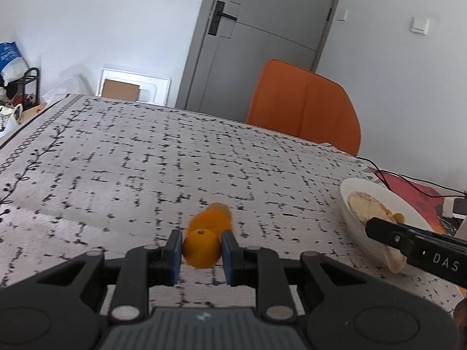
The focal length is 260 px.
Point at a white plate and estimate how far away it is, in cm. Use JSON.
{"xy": [393, 201], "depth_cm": 36.3}
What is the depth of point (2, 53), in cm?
118.2
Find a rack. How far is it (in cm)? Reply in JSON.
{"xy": [31, 75], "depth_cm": 141.6}
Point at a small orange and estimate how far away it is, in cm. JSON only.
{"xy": [202, 246], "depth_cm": 13.2}
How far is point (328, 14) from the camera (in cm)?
144.1
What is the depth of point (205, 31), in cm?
147.9
